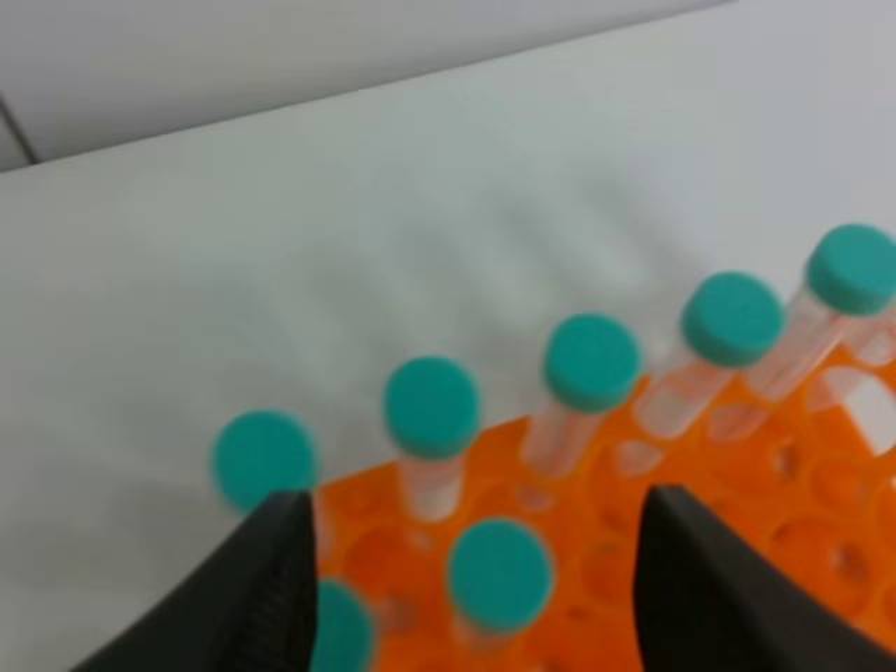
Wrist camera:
### Fingertips to the test tube at column 430, row 412, what's the distance? (Unit: cm)
Around 5.6 cm.

